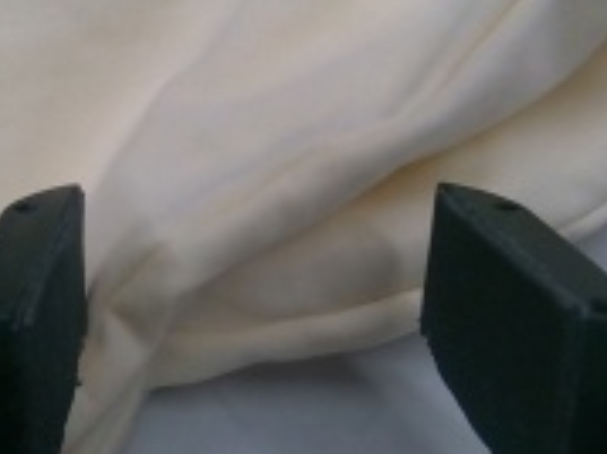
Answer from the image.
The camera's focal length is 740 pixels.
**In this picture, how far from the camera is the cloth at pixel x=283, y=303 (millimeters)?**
I'd say 114 millimeters.

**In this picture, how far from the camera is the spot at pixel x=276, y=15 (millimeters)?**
I'd say 143 millimeters.

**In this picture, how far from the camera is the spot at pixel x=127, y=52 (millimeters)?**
I'd say 146 millimeters.

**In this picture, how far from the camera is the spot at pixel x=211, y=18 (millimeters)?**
I'd say 147 millimeters.

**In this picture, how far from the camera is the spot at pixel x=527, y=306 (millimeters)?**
I'd say 79 millimeters.

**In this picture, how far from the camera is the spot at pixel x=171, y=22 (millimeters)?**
I'd say 151 millimeters.

